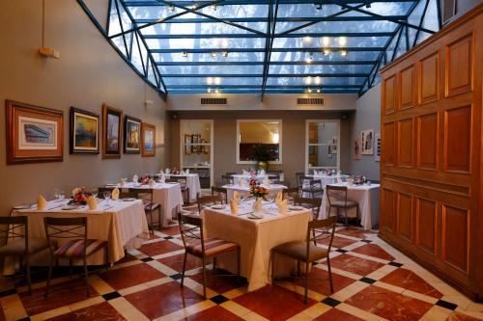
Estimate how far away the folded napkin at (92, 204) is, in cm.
371.2
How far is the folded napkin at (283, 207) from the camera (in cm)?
364.8
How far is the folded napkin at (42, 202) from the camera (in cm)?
367.4
